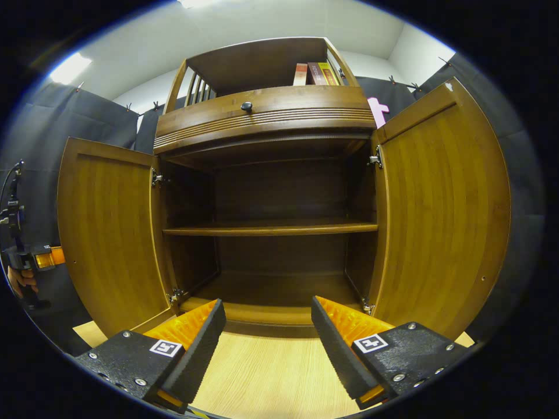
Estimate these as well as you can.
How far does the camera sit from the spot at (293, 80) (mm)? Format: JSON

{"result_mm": 756}

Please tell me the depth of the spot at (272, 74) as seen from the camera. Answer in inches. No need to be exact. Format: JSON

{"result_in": 28}

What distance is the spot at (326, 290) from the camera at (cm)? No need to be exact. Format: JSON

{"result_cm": 62}

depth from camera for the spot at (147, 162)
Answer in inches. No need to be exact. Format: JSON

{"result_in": 16}

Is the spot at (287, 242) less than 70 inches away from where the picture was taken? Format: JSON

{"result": true}

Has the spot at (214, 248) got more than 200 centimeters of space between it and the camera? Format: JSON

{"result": false}

